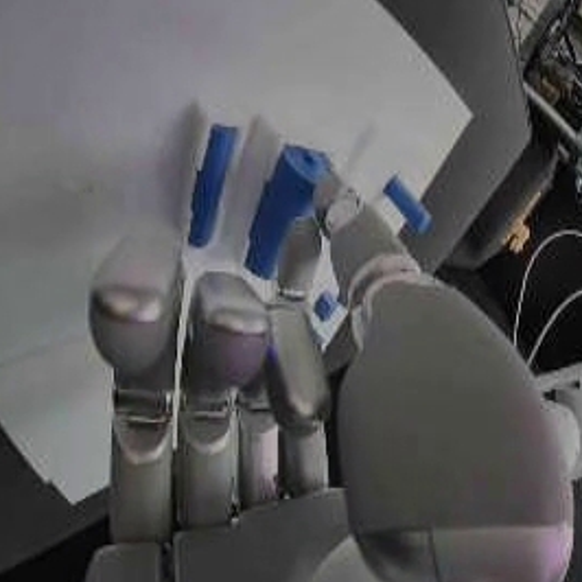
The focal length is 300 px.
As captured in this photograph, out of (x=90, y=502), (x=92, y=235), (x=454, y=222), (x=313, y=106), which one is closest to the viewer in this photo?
(x=92, y=235)

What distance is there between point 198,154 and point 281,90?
0.149ft

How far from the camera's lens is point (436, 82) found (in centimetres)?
18.6

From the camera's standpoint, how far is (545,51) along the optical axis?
0.683 meters

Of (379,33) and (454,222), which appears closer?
(379,33)

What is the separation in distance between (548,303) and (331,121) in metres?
3.008

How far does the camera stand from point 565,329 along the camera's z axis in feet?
6.304

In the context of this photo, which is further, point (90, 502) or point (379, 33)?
point (90, 502)

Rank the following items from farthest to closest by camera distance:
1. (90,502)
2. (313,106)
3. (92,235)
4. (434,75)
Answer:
(90,502) > (434,75) > (313,106) > (92,235)

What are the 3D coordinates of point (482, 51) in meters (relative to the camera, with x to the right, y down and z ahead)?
(0.161, -0.174, 0.192)

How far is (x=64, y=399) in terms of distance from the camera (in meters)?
0.157

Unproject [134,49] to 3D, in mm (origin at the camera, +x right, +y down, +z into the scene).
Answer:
(-55, -68, 83)

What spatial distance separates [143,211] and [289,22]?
0.093 m

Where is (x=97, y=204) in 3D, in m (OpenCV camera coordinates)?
(-0.082, -0.030, 0.109)

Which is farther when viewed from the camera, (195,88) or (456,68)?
(456,68)

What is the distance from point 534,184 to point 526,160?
9.7 centimetres

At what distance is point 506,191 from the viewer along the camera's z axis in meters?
1.056

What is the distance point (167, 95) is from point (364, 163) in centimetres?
14.1

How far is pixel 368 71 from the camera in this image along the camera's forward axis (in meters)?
0.148

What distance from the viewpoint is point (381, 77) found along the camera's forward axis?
15.6cm

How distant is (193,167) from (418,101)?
16.5 centimetres

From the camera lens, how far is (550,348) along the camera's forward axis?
203.8cm

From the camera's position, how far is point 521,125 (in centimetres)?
37.9
